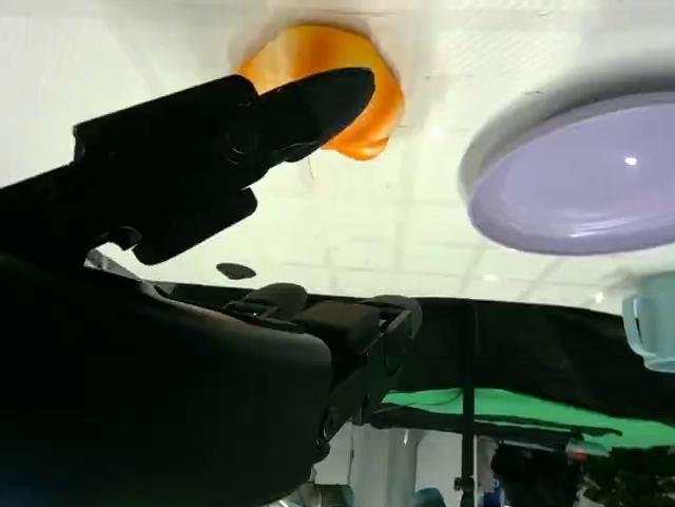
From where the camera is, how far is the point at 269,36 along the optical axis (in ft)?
0.739

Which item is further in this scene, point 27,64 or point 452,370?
point 452,370

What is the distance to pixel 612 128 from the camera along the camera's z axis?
26.0cm

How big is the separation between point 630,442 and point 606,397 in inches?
13.44

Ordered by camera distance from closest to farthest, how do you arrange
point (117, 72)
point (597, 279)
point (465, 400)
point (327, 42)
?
1. point (327, 42)
2. point (117, 72)
3. point (597, 279)
4. point (465, 400)

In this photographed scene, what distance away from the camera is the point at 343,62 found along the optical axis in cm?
21.4

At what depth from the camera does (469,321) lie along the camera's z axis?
862 millimetres

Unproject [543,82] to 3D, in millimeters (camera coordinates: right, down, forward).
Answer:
(118, -101, 236)

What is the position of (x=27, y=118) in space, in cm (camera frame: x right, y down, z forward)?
(-23.3, -10.5, 30.8)

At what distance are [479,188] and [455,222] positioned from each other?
9.2 cm

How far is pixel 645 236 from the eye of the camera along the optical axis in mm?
345

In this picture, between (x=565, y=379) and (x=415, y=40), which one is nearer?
(x=415, y=40)

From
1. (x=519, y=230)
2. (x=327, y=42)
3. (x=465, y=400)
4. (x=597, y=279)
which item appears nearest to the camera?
(x=327, y=42)

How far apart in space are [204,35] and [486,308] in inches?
30.91

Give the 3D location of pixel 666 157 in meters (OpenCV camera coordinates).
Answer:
(0.226, -0.069, 0.282)

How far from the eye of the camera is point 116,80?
264 mm

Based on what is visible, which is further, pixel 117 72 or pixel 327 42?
pixel 117 72

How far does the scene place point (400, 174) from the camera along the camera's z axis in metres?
0.328

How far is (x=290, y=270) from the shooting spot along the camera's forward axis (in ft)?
1.758

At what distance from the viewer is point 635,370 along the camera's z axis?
85.3 cm

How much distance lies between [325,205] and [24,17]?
240 millimetres

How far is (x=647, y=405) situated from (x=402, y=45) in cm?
95.6

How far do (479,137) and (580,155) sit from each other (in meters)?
0.074
